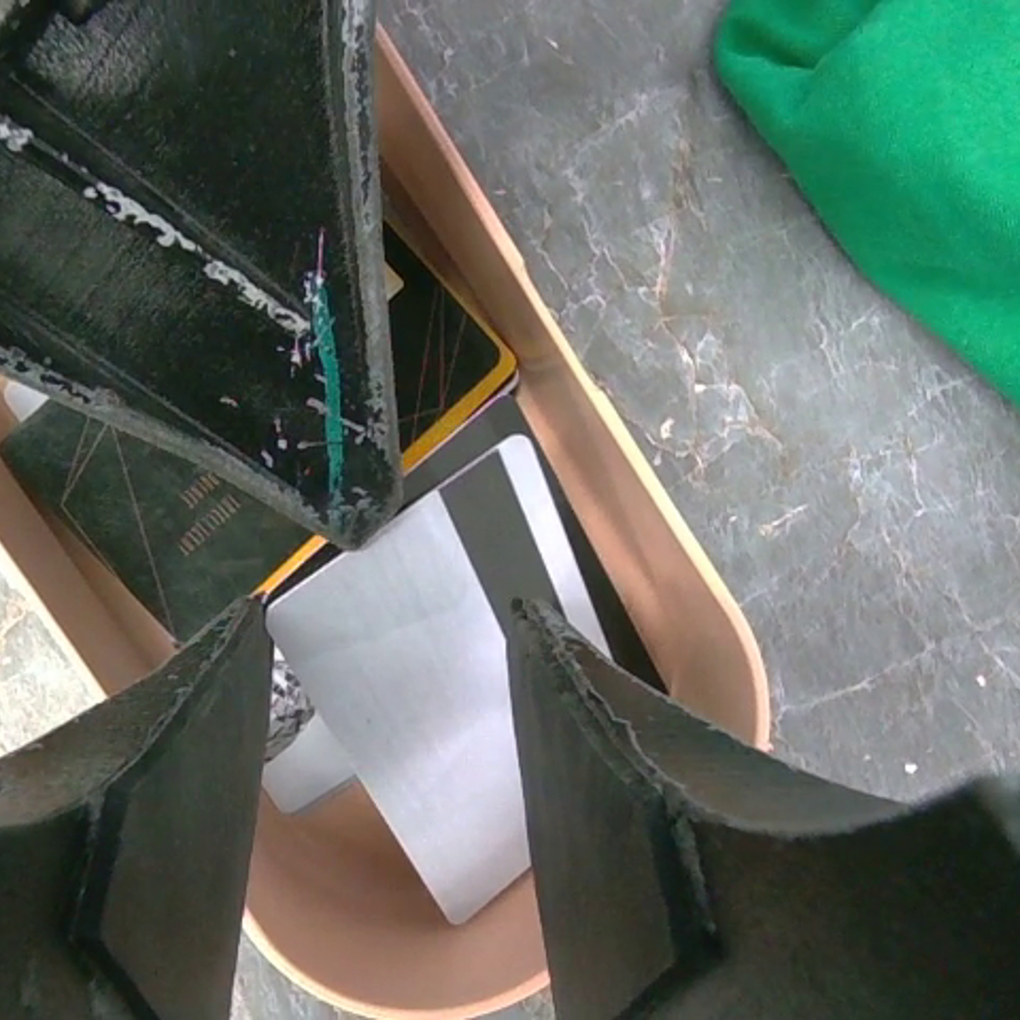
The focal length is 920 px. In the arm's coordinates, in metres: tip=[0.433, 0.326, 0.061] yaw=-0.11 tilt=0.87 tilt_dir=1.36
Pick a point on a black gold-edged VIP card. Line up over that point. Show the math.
Black gold-edged VIP card: at (194, 542)
Going straight down, the gripper lands at: (364, 586)
Error right in the picture ≈ -0.034 m
Error up in the picture ≈ 0.010 m
Picture right, in the arm's axes = (cos(yaw), sin(yaw)) = (cos(-0.11), sin(-0.11)) = (0.994, -0.110)
Picture up, in the arm's axes = (-sin(yaw), cos(yaw)) = (0.110, 0.994)
Move = error right · picture right + error up · picture up = -0.034 · (0.994, -0.110) + 0.010 · (0.110, 0.994) = (-0.033, 0.014) m
New position = tip + move = (0.433, 0.326) + (-0.033, 0.014) = (0.400, 0.340) m
Length of the move = √((-0.033)² + 0.014²) = 0.036 m
Lined up before the move (within 0.02 m)? 0.036 ≥ 0.02, so no
